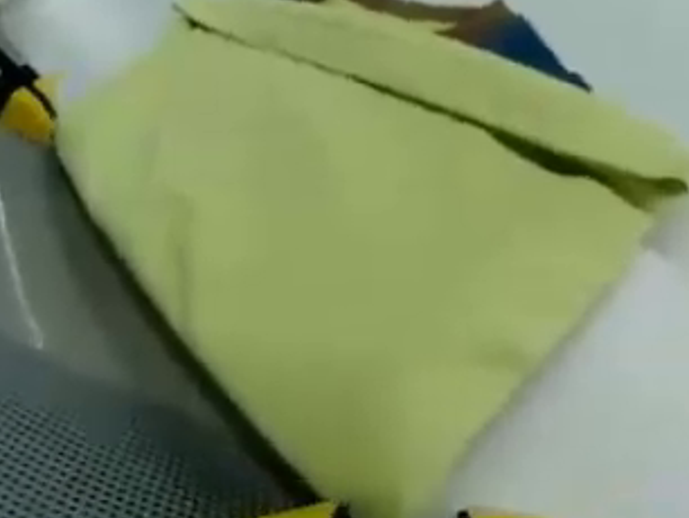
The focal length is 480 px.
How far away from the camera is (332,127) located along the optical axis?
0.203 meters

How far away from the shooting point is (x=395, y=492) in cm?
11.9

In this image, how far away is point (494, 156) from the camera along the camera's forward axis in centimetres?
16.9

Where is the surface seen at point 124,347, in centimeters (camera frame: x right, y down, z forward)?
(-9.8, 3.7, 19.3)

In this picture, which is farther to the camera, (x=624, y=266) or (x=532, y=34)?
(x=532, y=34)

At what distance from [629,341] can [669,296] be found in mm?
22

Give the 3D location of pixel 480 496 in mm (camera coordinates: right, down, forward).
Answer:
(37, 66, 118)

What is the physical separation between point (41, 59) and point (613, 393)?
67.2 cm

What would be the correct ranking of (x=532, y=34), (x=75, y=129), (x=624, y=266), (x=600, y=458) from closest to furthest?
(x=600, y=458) → (x=624, y=266) → (x=532, y=34) → (x=75, y=129)

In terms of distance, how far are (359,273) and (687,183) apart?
122 mm

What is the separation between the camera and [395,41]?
0.218 meters

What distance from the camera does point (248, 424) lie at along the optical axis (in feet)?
0.516

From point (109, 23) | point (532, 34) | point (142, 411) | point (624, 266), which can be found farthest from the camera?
point (109, 23)

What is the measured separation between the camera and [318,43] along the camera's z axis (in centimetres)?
24.1

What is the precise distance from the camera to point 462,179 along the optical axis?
16.7cm

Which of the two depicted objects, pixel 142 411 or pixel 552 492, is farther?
pixel 142 411

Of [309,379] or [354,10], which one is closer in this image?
[309,379]

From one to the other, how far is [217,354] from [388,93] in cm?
13.2

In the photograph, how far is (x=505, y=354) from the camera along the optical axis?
12.9cm

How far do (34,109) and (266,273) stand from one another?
0.863 ft

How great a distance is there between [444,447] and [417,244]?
6.7 cm

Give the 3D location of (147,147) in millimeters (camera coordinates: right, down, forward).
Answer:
(-110, -63, 245)

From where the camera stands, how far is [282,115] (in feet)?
0.717
